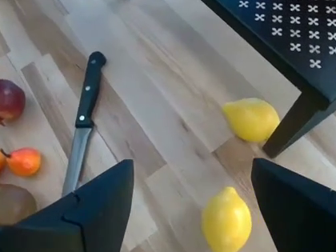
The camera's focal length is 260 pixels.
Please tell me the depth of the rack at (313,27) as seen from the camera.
163 mm

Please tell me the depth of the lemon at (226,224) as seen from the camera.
219 mm

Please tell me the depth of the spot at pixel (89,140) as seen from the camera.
303 mm

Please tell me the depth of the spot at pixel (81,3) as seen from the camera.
397 mm

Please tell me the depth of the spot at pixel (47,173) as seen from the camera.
293 mm

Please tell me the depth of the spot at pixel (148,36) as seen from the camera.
355 mm

